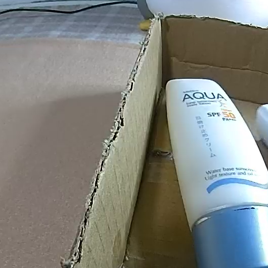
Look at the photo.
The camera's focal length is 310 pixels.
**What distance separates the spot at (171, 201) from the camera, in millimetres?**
The depth is 161 millimetres.

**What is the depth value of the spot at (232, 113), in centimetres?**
It's about 17.5 centimetres away.

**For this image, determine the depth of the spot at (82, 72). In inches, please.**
Its depth is about 10.9 inches.

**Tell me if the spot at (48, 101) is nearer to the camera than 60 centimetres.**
yep

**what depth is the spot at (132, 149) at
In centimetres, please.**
About 14.0 centimetres from the camera.

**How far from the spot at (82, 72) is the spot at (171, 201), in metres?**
Around 0.161 metres, point to point.

